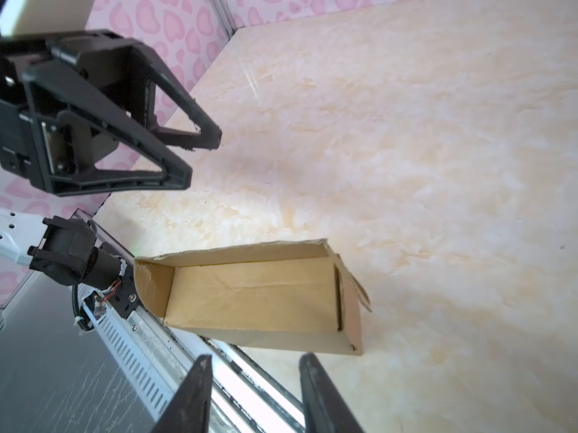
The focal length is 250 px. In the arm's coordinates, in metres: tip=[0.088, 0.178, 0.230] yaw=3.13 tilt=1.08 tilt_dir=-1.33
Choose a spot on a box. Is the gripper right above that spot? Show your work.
Box: at (277, 294)
Going straight down, the gripper lands at: (343, 387)
Error right in the picture ≈ -0.017 m
Error up in the picture ≈ 0.050 m
Picture right, in the arm's axes = (cos(yaw), sin(yaw)) = (cos(3.13), sin(3.13)) = (-1.000, 0.012)
Picture up, in the arm's axes = (-sin(yaw), cos(yaw)) = (-0.012, -1.000)
Move = error right · picture right + error up · picture up = -0.017 · (-1.000, 0.012) + 0.050 · (-0.012, -1.000) = (0.016, -0.050) m
New position = tip + move = (0.088, 0.178) + (0.016, -0.050) = (0.104, 0.128) m
Distance to move = √(0.016² + (-0.050)²) = 0.052 m
Lined up (within 0.02 m)? 0.052 ≥ 0.02, so no
